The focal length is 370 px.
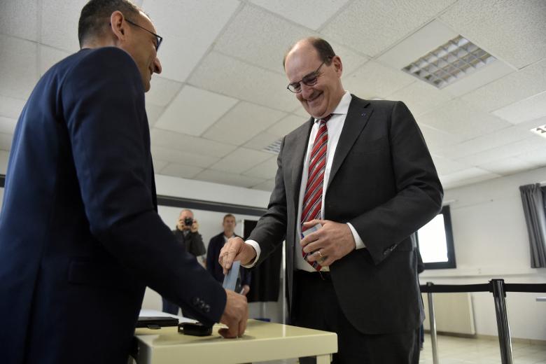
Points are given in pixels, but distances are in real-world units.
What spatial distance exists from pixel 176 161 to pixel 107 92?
5485mm

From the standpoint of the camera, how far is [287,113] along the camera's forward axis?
169 inches

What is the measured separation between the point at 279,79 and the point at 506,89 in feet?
7.46

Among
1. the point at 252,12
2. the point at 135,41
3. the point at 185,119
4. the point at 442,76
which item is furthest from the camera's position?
the point at 185,119

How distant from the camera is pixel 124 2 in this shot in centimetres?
100

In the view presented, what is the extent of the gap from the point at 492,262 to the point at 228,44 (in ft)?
19.3

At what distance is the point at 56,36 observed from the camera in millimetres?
2945

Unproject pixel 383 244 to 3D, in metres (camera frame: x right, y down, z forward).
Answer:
(0.28, 0.16, 0.93)

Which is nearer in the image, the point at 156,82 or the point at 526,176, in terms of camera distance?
the point at 156,82

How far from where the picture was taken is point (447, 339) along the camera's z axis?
6273mm

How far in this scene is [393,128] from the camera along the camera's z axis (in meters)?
1.07

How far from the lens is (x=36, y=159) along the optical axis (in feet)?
2.26

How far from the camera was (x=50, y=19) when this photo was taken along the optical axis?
8.96 ft

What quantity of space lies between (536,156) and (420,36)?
396 centimetres

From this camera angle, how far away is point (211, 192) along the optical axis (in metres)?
7.21

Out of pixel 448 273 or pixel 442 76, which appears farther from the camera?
pixel 448 273

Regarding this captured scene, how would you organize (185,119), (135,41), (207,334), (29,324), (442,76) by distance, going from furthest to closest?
(185,119) → (442,76) → (135,41) → (207,334) → (29,324)

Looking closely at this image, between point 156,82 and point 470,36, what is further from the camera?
point 156,82

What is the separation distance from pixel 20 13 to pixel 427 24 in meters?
2.98

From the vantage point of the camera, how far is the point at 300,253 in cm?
110

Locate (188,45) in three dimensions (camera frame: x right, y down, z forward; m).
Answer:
(-0.69, -1.12, 3.04)

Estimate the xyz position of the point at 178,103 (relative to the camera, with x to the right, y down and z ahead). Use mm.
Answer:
(-1033, -856, 4070)

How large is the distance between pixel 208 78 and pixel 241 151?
2.02m
